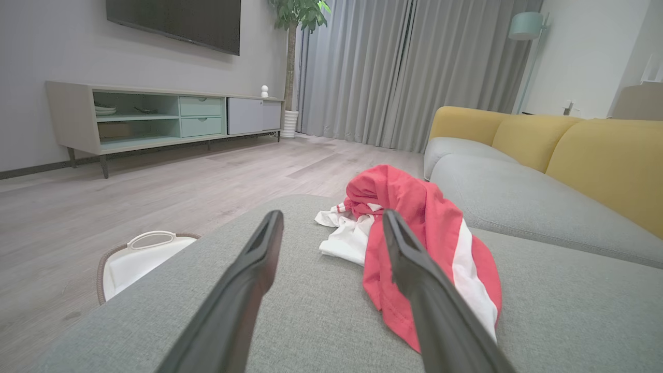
(1) How much distance separates the camera from the TV console at (155, 114) (m)?
Solution: From the lens, the TV console at (155, 114) is about 1.70 meters away.
(2) Quick one: how much further out is pixel (167, 142) than pixel (476, 262) (m)?
Solution: Relative to the camera, pixel (167, 142) is deeper than pixel (476, 262) by 1.40 meters.
(3) Give the depth of pixel (485, 142) relative to the camera. [m]
Solution: From the viewpoint of this photo, pixel (485, 142) is 2.52 meters away.
(4) How far is the TV console at (155, 114) away from pixel (445, 46) (m)?
Solution: The segment joining the TV console at (155, 114) and pixel (445, 46) has a length of 3.31 meters.
(5) Tell me which of pixel (574, 144) and pixel (396, 26) sits nearer to the lens.
Solution: Of pixel (574, 144) and pixel (396, 26), the lower depth value goes to pixel (574, 144).
(6) What is the distance between the camera and pixel (433, 101) (m)?
Solution: From where the picture was taken, pixel (433, 101) is about 3.37 meters away.
(7) depth from camera for pixel (445, 46)
[m]
Solution: The estimated depth of pixel (445, 46) from the camera is 3.16 meters.
